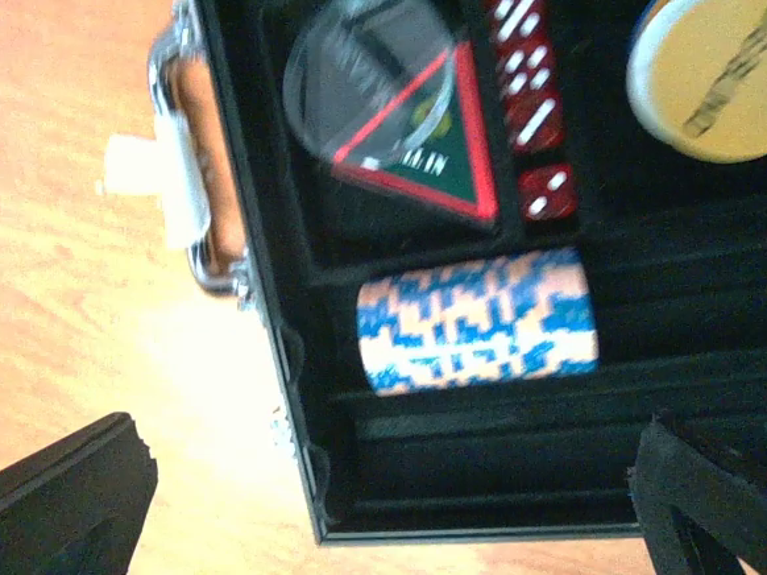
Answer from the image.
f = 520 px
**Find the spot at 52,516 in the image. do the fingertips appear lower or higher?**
higher

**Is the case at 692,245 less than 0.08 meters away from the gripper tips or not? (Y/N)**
N

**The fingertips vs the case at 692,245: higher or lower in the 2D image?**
lower

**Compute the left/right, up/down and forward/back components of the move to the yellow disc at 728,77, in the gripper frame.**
right: 0.096 meters; up: 0.055 meters; forward: 0.084 meters

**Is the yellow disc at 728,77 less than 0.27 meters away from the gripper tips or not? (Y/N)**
Y

